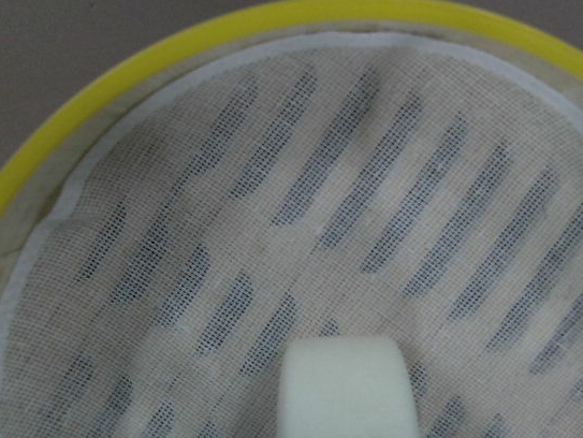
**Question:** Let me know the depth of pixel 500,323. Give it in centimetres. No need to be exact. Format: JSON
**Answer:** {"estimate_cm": 16}

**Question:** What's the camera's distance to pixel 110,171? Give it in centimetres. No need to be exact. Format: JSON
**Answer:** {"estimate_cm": 15}

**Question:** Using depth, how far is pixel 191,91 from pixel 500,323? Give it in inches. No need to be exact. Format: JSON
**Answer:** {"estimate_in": 5}

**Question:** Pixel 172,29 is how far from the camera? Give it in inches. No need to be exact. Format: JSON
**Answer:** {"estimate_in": 7}

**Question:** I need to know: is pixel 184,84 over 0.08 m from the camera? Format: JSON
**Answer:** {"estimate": true}

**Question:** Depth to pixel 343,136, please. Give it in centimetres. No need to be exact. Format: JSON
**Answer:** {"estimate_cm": 15}

